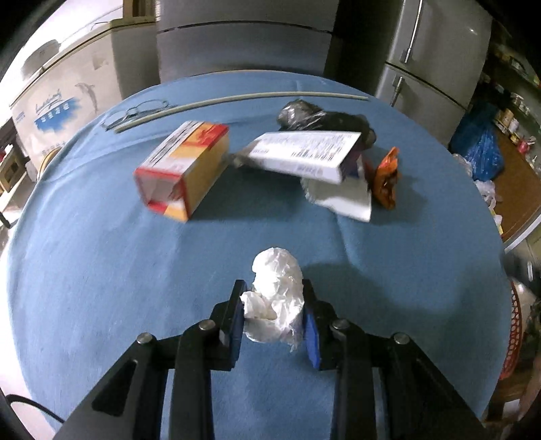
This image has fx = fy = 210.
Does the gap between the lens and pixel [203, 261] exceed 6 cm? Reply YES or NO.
YES
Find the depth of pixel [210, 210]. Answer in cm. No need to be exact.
17 cm
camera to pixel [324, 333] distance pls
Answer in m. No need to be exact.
0.07 m
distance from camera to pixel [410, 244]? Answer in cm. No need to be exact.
17 cm
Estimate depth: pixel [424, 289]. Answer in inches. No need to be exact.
6 in
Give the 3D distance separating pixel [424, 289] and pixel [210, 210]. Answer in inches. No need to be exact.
8 in
